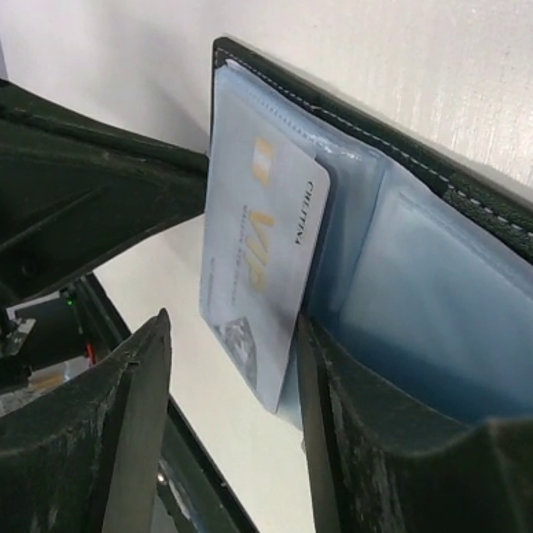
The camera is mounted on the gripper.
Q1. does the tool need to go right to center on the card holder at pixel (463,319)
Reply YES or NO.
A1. YES.

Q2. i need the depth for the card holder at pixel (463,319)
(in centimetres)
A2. 9.9 centimeters.

